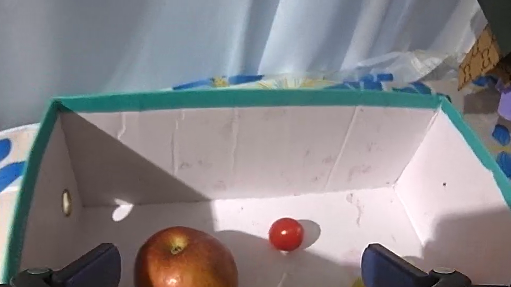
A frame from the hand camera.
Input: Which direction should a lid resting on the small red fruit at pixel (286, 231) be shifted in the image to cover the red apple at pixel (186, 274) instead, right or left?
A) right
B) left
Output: B
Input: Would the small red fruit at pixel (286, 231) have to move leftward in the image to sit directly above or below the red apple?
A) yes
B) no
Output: A
